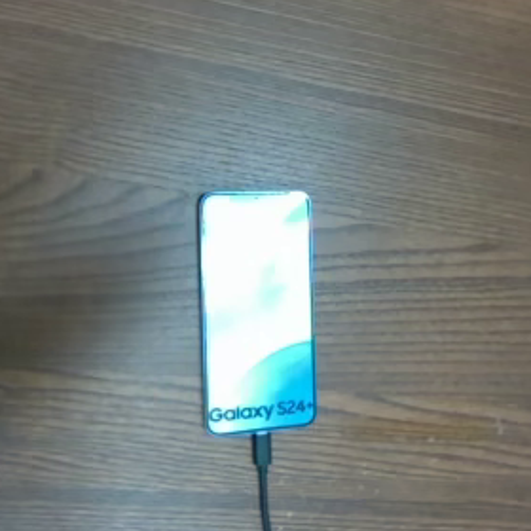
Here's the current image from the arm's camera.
the phone width across:
2.9 inches
the phone span:
6.2 inches
